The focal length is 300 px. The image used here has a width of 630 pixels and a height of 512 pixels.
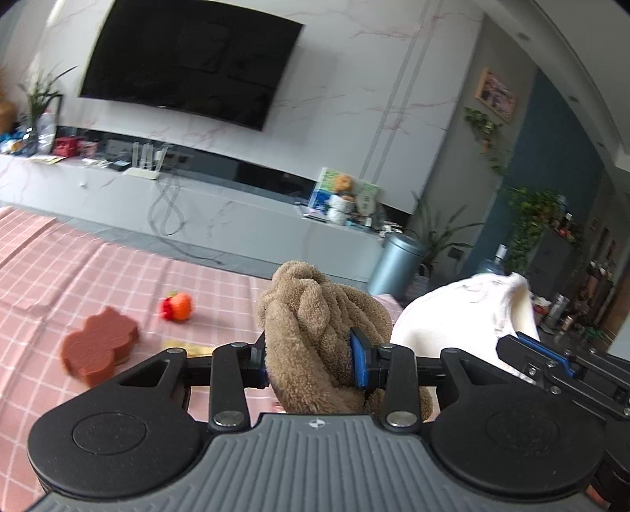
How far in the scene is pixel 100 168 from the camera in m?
1.241

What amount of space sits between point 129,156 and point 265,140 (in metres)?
0.857

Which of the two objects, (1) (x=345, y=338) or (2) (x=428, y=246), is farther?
(2) (x=428, y=246)

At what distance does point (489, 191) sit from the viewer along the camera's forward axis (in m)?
2.103

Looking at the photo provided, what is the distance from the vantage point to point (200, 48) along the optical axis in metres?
1.181

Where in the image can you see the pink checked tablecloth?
(79, 260)

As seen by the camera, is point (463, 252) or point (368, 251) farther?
point (463, 252)

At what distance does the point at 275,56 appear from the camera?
51.05 inches

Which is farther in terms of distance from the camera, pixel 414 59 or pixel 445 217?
pixel 445 217

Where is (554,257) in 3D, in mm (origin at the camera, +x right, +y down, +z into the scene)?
(2412, -57, 2245)

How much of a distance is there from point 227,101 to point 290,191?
67.9 cm

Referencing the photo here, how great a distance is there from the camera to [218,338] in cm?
42.3

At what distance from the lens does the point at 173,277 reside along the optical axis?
516 millimetres

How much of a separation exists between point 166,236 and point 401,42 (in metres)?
1.891

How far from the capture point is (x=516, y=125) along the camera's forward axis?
1.878 meters

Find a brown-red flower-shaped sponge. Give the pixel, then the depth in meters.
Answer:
(100, 347), 0.268 meters

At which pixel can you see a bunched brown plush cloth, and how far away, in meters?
[315, 315], 0.125 meters

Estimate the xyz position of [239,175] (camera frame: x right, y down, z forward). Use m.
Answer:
(-0.456, -0.528, 1.677)

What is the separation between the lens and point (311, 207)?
1.832m

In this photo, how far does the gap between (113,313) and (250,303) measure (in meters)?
0.261
